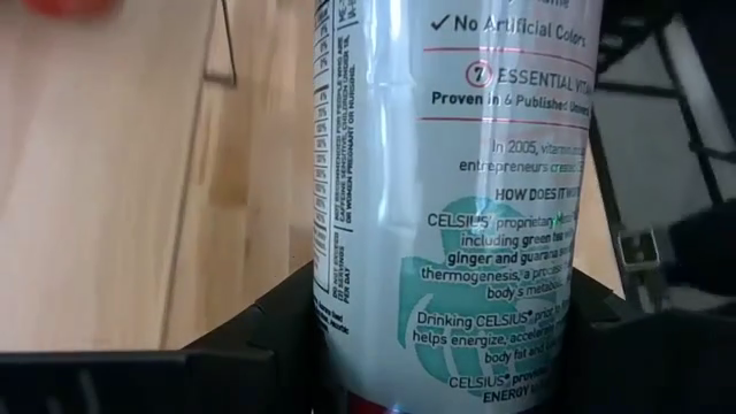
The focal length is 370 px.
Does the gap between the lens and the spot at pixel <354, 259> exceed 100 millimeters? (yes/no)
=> no
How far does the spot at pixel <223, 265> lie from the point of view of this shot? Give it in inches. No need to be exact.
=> Roughly 14 inches from the viewpoint.
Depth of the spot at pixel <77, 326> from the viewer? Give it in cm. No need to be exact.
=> Close to 20 centimeters.
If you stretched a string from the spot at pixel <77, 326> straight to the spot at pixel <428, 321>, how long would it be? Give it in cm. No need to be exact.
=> ~22 centimeters
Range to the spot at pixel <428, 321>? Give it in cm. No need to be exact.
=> That's 6 centimeters.
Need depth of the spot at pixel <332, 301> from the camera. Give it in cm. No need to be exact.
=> It's about 7 centimeters away.
